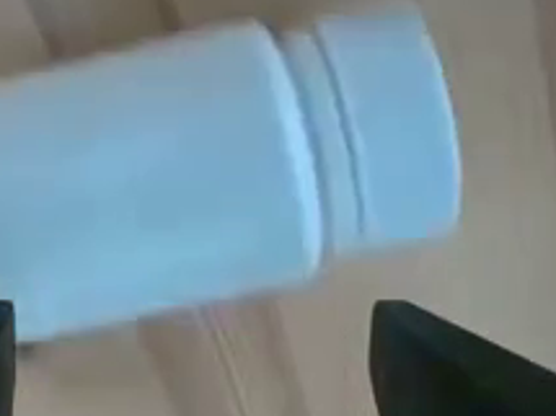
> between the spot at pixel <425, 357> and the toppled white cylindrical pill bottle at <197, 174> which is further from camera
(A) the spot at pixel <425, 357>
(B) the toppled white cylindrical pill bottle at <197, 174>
(B)
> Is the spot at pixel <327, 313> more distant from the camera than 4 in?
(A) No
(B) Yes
(B)
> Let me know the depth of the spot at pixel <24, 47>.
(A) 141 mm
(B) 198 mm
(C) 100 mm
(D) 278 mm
(A)
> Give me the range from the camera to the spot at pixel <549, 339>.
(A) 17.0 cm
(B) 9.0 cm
(A)
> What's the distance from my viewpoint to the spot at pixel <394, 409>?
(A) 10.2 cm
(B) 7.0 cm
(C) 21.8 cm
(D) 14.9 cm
(A)
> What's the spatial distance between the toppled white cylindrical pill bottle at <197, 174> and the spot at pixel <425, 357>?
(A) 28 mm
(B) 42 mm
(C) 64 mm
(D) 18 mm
(B)
